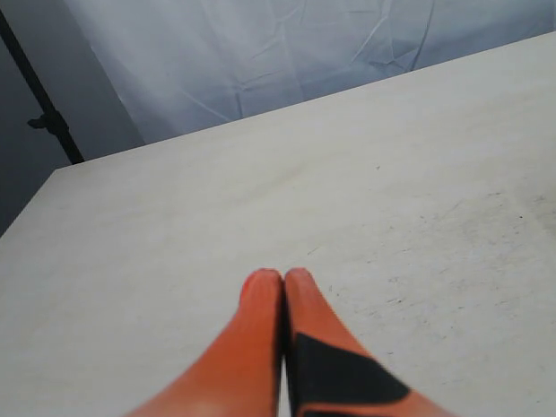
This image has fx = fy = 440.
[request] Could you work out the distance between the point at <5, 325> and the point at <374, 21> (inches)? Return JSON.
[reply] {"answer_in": 24.6}
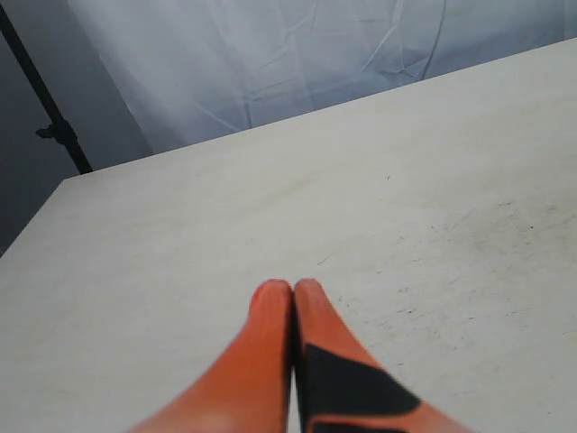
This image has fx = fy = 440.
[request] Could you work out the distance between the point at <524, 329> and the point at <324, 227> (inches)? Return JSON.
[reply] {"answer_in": 7.7}
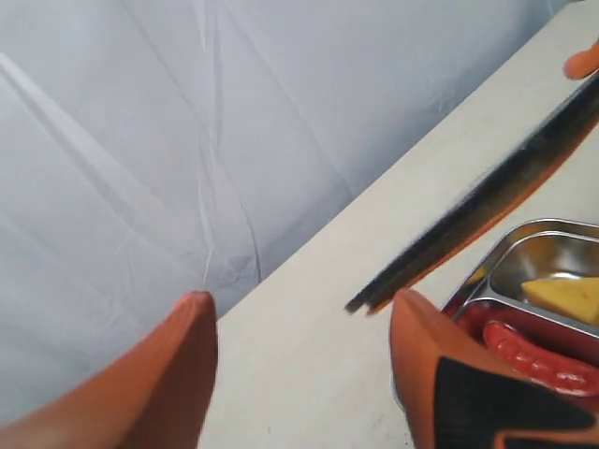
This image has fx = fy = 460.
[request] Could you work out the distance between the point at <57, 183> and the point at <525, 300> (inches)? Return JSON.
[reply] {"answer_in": 22.2}
